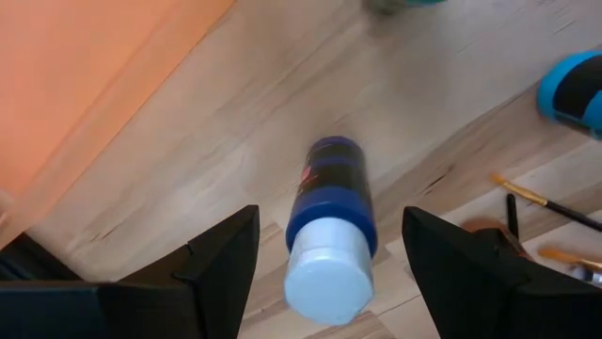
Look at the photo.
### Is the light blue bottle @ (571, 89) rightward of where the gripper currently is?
yes

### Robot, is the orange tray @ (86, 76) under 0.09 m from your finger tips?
no

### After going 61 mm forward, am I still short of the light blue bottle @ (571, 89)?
no

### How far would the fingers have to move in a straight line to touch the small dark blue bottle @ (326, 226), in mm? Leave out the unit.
14

